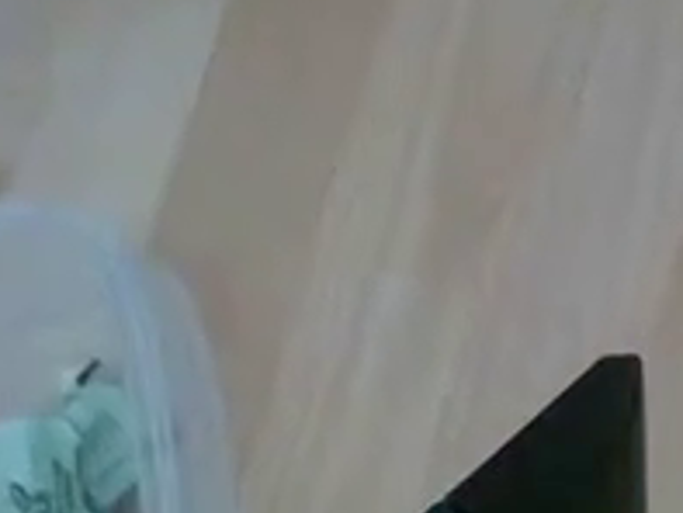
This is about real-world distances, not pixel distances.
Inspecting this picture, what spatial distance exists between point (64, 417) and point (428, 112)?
12.0cm

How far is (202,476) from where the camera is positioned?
30.2cm

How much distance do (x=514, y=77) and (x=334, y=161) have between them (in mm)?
52

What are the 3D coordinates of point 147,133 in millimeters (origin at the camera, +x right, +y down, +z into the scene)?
(-50, -34, 328)

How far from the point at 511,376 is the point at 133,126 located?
5.04 inches

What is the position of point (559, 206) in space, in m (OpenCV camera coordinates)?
(0.053, -0.012, 0.275)

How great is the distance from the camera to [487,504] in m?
0.075

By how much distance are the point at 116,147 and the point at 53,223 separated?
26 millimetres

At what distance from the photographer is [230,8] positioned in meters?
0.324

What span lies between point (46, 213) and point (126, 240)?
2.6 cm

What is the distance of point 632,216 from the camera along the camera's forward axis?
0.266 m

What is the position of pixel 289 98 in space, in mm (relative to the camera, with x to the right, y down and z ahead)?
(-13, -42, 312)

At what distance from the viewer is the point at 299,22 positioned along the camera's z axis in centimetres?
31.4

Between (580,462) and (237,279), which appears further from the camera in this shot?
(237,279)

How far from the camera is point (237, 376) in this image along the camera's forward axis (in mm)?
305

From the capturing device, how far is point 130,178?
328 millimetres

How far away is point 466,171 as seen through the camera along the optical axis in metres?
0.287

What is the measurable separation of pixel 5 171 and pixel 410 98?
119 millimetres

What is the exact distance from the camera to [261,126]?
31.4cm
